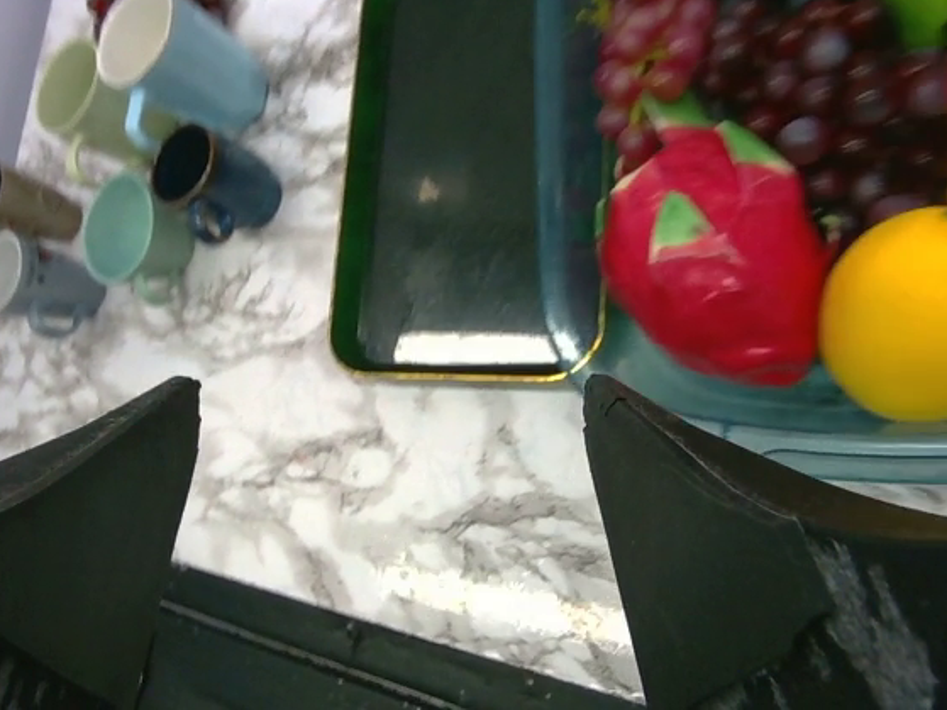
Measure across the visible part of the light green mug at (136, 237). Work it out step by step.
Actual size ≈ 9.6 cm
Endpoints: (87, 212), (188, 263)
Size in pixels = √((188 - 87)² + (263 - 212)²) = 113 px
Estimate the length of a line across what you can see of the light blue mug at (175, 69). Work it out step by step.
Actual size ≈ 10.3 cm
Endpoints: (123, 122), (220, 25)
Size in pixels = √((220 - 123)² + (122 - 25)²) = 137 px
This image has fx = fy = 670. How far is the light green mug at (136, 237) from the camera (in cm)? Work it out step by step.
Distance = focal length · actual size / size in pixels = 670 · 9.6 / 113 = 56.9 cm
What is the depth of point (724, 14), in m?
0.328
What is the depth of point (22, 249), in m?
0.542
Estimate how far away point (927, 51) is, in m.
0.273
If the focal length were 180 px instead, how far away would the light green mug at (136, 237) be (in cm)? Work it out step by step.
Distance = focal length · actual size / size in pixels = 180 · 9.6 / 113 = 15.3 cm
